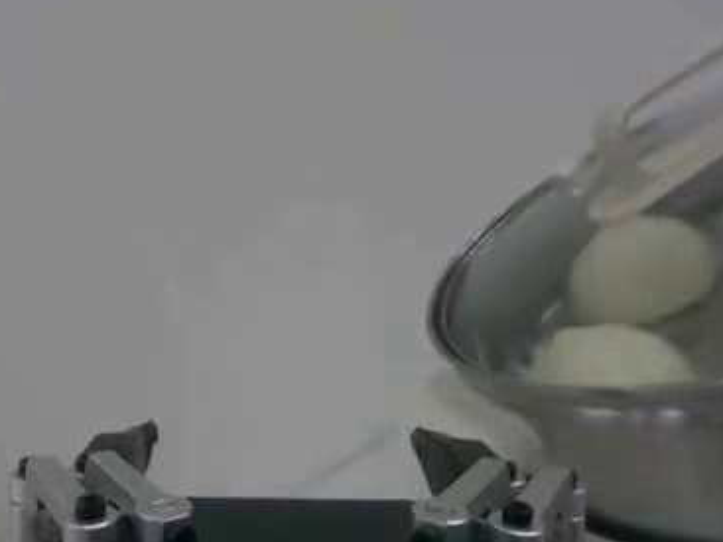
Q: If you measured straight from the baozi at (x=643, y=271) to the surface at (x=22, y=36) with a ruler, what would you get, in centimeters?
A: It's about 52.7 centimetres.
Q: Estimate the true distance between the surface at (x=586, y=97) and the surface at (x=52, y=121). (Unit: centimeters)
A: Just about 50.5 centimetres.
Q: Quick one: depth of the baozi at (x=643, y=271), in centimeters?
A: 39.9 centimetres or so.
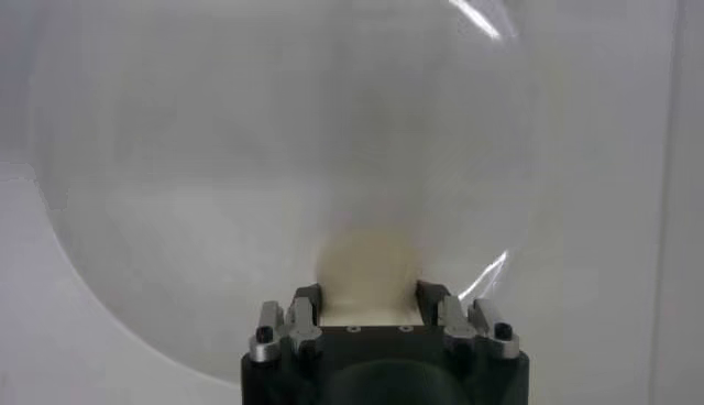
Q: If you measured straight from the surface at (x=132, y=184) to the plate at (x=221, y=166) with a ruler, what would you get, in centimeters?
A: It's about 5.5 centimetres.
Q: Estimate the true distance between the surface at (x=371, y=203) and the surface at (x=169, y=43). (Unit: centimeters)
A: Just about 16.1 centimetres.
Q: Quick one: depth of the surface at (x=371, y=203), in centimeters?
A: 26.1 centimetres or so.
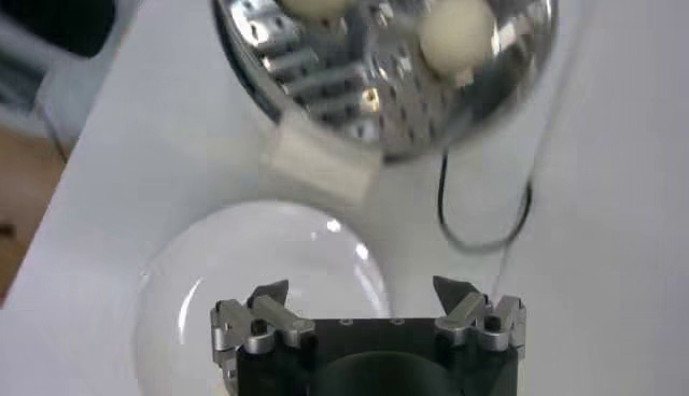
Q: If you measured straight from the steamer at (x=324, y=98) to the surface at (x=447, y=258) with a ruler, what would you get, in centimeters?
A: It's about 31.5 centimetres.
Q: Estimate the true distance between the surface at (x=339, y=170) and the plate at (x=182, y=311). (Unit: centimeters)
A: Just about 28.5 centimetres.
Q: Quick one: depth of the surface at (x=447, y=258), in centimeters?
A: 52.4 centimetres or so.
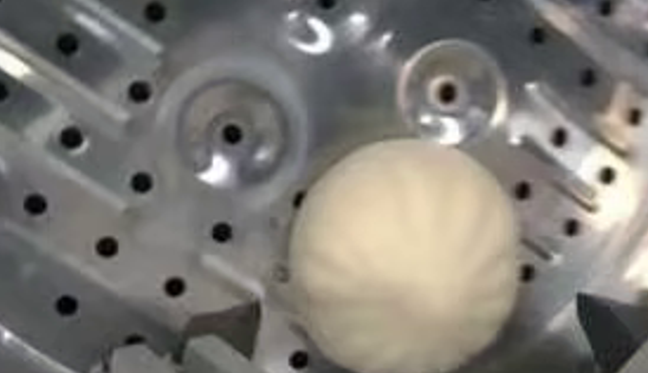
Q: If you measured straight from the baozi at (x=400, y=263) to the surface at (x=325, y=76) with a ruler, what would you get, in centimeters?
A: It's about 6.5 centimetres.
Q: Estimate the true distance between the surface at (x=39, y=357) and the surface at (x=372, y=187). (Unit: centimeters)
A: Just about 11.5 centimetres.
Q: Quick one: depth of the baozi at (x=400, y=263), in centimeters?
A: 22.1 centimetres or so.
